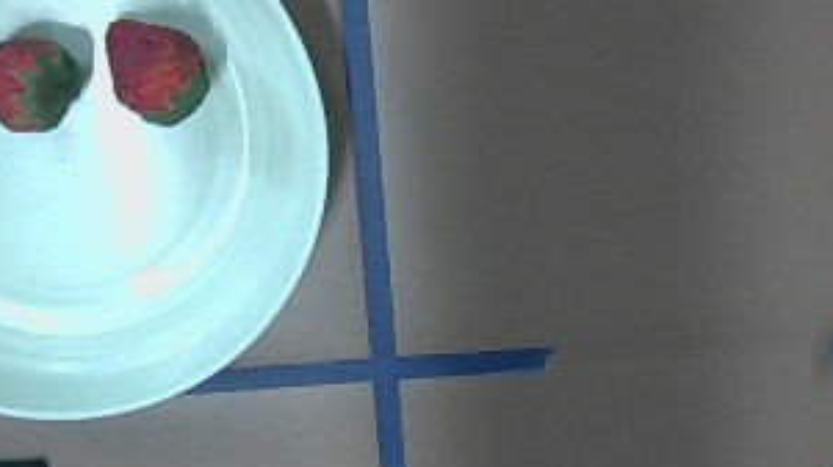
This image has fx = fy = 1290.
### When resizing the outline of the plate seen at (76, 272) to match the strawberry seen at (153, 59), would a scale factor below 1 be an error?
No

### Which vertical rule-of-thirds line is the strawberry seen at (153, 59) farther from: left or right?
Right

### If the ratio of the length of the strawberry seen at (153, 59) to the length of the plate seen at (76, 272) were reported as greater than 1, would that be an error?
Yes

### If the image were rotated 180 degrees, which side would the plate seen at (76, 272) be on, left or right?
Right

